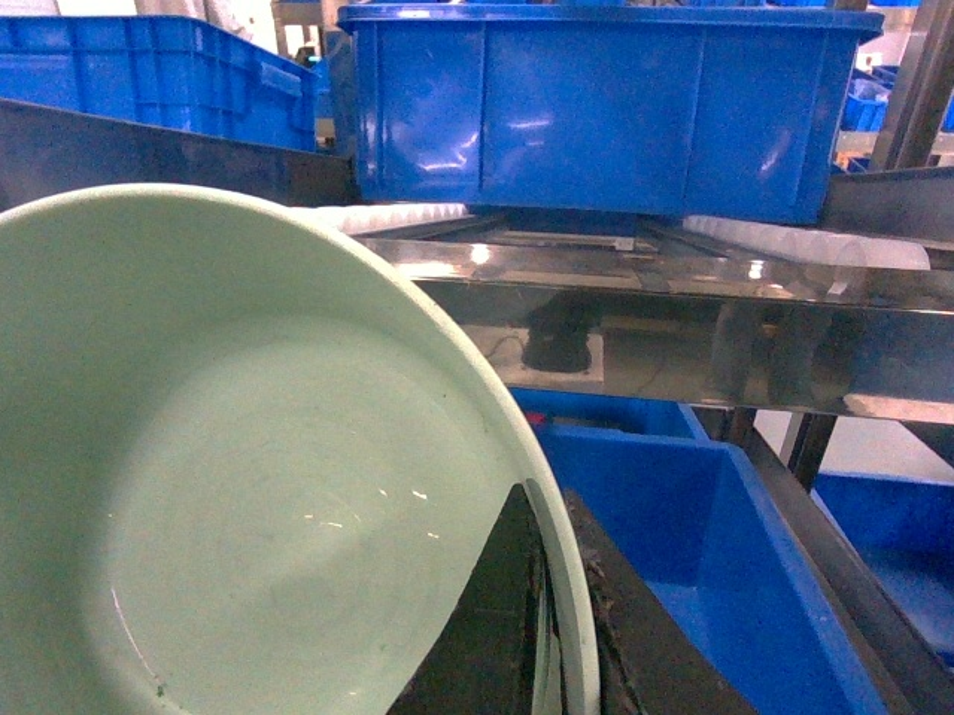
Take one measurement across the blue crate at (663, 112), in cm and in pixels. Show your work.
Actual size ≈ 45.7 cm
Edge pixels: (359, 104), (838, 117)
Size in the image = √((838 - 359)² + (117 - 104)²) = 479 px
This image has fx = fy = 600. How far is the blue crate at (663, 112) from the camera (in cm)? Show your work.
Distance = focal length × actual size / size in the image = 600 × 45.7 / 479 = 57.2 cm
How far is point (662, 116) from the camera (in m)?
0.565
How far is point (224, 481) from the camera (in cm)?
11.6
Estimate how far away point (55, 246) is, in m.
0.080
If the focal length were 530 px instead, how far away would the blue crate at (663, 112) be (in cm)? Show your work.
Distance = focal length × actual size / size in the image = 530 × 45.7 / 479 = 50.6 cm
